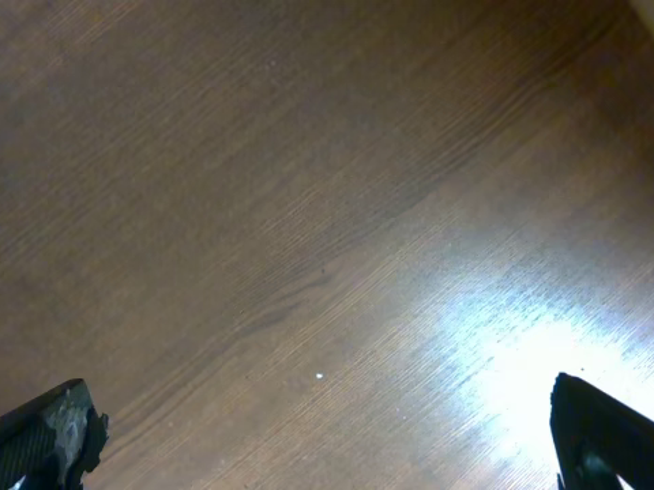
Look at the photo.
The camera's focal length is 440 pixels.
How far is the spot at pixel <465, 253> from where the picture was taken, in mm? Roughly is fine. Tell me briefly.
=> It's roughly 400 mm from the lens.
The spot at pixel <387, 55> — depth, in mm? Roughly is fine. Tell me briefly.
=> Maybe 385 mm.
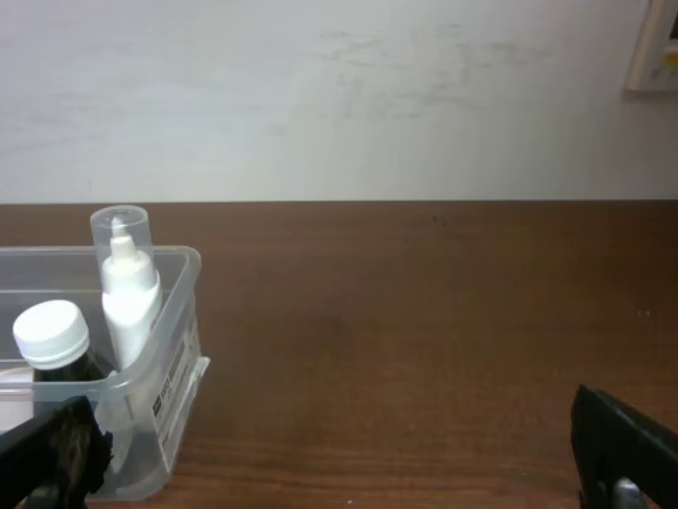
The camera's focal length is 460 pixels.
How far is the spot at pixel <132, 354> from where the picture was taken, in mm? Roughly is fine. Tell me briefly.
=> It's roughly 251 mm from the lens.
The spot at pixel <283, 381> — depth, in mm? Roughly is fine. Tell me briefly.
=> Maybe 335 mm.
